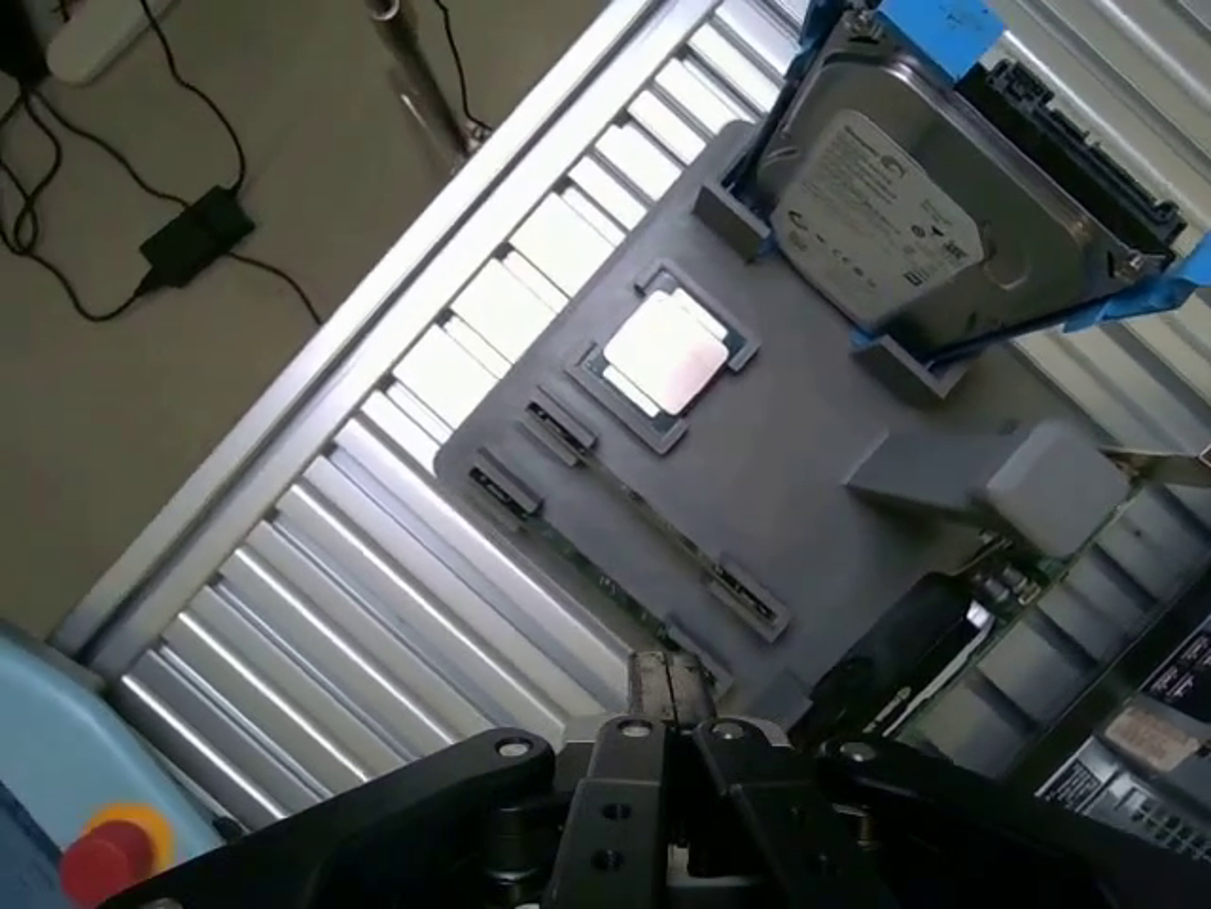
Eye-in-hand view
deeper of the hard drive at (956, 216) and the red button: the red button
the square processor z-depth: 31 cm
the square processor width: 4 cm
